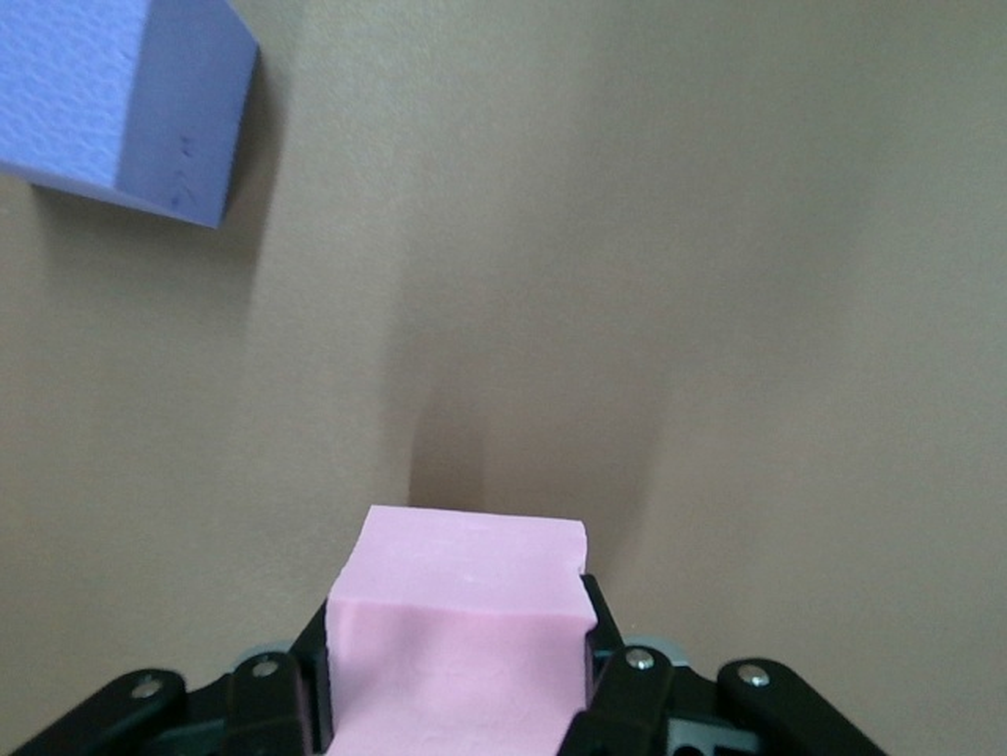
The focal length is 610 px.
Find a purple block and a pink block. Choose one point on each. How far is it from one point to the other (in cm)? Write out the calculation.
Purple block: at (123, 93), depth ≈ 13.4 cm
Pink block: at (460, 618), depth ≈ 12.3 cm
Offset in the image plane ≈ 13.5 cm
Depth offset = 13.4 - 12.3 = 1.1 cm
Straight-line distance = √(offset in the image plane² + depth offset²) = √(13.5² + 1.1²) = 13.5 cm
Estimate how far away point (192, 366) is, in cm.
19.7
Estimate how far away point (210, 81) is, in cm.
16.6
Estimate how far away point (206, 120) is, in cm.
17.0
